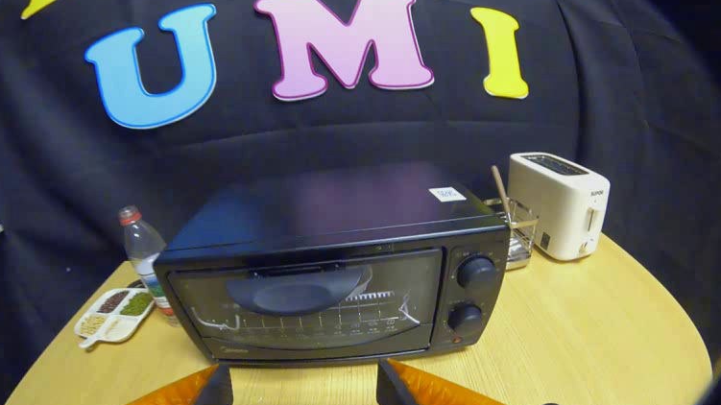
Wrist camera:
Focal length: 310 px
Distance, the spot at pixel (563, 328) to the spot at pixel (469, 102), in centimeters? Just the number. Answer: 60.5
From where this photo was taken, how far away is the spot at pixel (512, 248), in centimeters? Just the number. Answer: 48.7
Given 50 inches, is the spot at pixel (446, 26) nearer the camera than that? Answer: yes
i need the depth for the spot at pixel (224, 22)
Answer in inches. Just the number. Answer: 21.0
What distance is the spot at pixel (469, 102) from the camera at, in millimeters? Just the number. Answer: 716
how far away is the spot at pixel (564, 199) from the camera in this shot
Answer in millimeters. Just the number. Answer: 460
